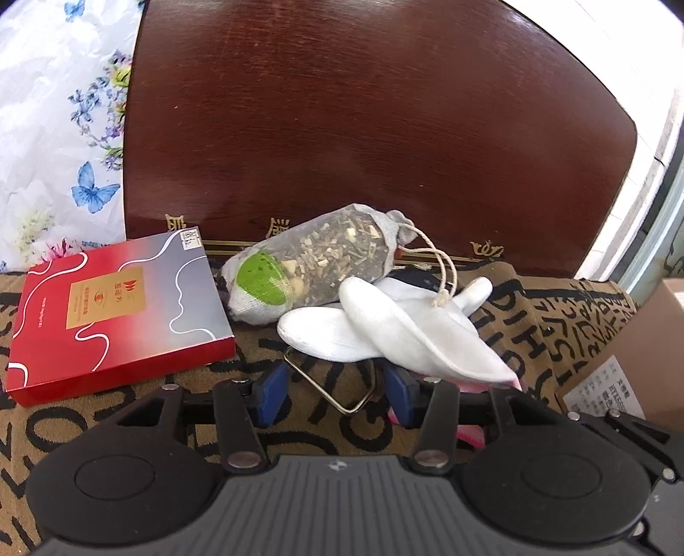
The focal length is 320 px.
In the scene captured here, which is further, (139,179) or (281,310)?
(139,179)

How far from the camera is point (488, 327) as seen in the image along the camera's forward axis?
0.718 ft

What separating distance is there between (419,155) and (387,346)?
0.147m

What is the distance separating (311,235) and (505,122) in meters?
0.178

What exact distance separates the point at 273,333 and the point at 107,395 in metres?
0.101

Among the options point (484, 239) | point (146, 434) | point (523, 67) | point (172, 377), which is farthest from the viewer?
point (484, 239)

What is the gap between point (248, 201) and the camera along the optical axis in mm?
204

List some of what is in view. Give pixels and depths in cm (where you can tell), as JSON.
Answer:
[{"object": "mesh sachet", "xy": [316, 256]}, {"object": "bent wire clip", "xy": [334, 385]}, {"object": "glove", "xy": [384, 324], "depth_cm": 12.8}, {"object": "dark wooden board", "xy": [384, 128], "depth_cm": 18.9}]

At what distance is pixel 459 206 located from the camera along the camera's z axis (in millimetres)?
243

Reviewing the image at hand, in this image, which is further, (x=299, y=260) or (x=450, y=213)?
(x=450, y=213)

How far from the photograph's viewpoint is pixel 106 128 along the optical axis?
138 mm

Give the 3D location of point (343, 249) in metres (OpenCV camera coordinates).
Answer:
(0.003, -0.021, 0.168)

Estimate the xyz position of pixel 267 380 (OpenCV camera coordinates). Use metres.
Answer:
(-0.025, 0.032, 0.108)

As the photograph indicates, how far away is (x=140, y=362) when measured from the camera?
128mm

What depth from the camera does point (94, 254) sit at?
0.541 feet

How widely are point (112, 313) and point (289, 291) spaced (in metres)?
0.099

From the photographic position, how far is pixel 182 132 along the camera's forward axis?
0.160m

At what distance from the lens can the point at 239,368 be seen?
0.520ft
